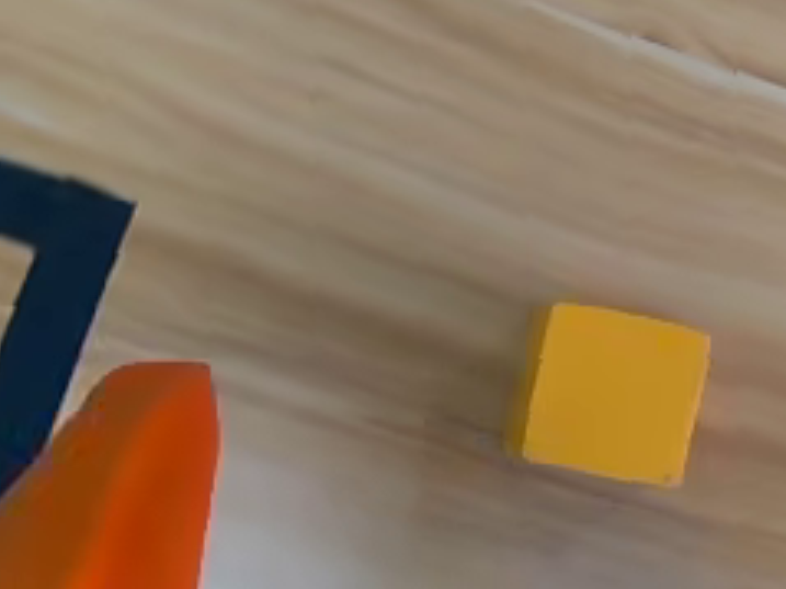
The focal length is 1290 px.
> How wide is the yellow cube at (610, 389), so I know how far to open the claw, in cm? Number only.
4.2
